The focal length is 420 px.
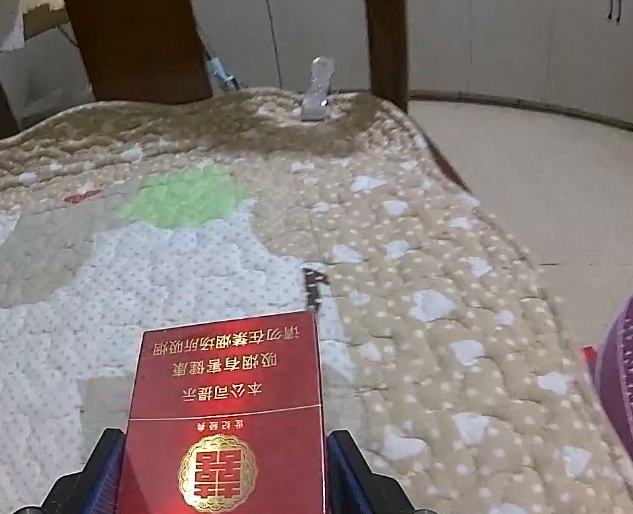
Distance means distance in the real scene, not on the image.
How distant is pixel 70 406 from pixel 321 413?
103 millimetres

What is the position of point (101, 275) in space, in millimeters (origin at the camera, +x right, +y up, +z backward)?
(-109, -7, -192)

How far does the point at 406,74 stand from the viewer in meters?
0.296

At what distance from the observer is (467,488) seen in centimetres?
10.8

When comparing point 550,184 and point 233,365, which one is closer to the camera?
point 233,365

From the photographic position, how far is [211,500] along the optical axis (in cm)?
8.3

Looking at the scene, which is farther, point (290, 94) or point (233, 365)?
point (290, 94)

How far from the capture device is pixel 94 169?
295 millimetres

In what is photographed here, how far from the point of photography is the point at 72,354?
15.3 cm

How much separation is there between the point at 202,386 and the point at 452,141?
129.7cm

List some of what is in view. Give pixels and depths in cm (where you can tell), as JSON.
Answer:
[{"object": "red cigarette box", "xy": [232, 377], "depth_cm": 10.7}, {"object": "small clear bottle", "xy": [317, 90]}]

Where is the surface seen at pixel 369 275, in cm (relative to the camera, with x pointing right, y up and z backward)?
(2.3, -0.8, -18.2)

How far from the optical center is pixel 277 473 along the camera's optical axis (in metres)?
0.088

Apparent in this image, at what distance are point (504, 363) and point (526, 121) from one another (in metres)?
1.611

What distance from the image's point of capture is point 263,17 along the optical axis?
1.268m

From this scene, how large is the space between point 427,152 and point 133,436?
23.1 centimetres

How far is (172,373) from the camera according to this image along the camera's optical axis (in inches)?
4.31

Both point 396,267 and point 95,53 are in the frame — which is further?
point 95,53
